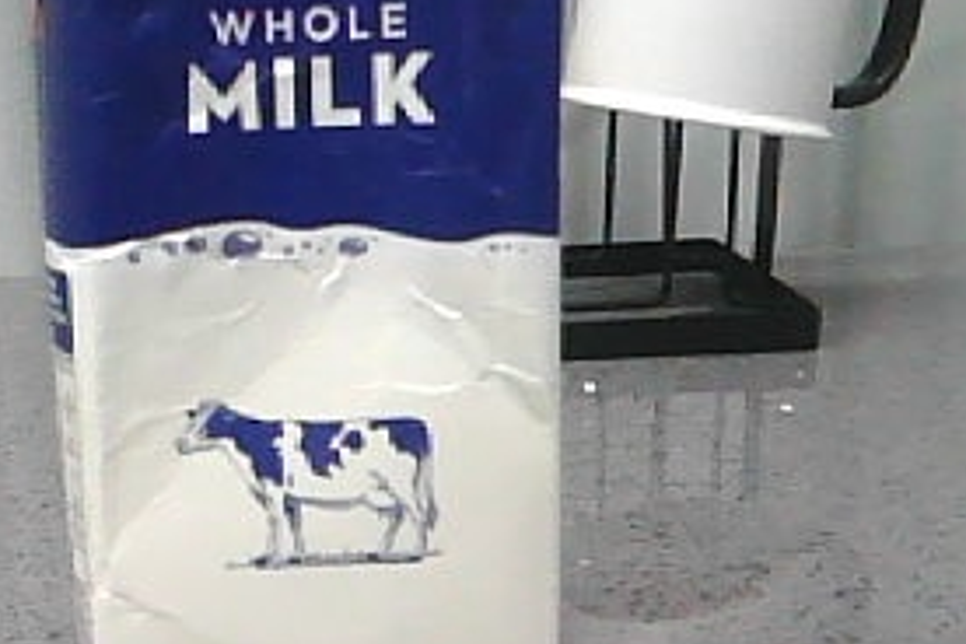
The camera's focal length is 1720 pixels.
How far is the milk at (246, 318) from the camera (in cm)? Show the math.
True span ≈ 7.3 cm
Endpoints: (57, 318), (554, 318)
Span in the image = 554 − 57 = 497 px
Distance from the camera = focal length × true span ÷ span in the image = 1720 × 7.3 ÷ 497 = 25.3 cm
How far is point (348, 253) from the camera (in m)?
0.252
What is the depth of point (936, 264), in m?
0.750
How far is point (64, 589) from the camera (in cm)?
43.1
